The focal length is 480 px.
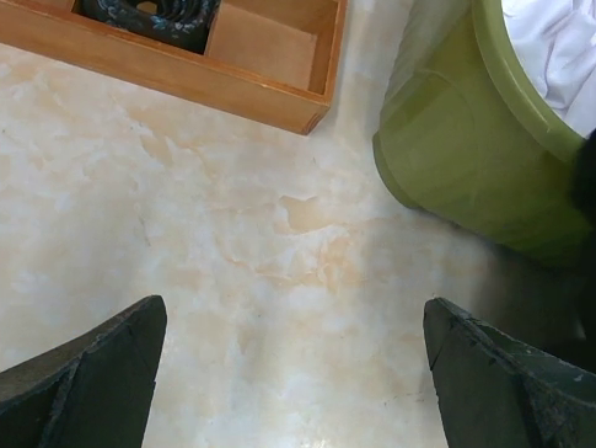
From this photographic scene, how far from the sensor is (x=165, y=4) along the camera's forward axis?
0.327 meters

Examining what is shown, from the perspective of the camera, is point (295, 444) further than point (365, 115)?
No

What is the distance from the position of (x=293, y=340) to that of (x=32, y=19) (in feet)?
0.853

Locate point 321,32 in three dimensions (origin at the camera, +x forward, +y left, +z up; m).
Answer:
(0.386, -0.018, 0.150)

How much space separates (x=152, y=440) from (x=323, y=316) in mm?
139

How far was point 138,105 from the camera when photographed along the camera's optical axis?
1.111ft

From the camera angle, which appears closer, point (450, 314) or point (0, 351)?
point (450, 314)

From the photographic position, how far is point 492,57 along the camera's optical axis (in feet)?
0.747

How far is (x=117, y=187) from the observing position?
0.320m

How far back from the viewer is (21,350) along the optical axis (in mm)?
278

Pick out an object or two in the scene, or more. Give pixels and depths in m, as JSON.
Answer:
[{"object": "wooden tray", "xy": [139, 58], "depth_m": 0.311}]

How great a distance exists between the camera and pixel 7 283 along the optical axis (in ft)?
0.934

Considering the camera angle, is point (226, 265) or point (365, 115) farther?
point (365, 115)

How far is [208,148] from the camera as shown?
1.140ft

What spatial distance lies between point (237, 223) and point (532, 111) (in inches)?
7.78

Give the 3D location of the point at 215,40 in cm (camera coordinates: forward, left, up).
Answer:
(36.8, 6.2, 13.8)

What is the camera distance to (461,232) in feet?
1.314

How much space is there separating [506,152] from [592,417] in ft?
0.721
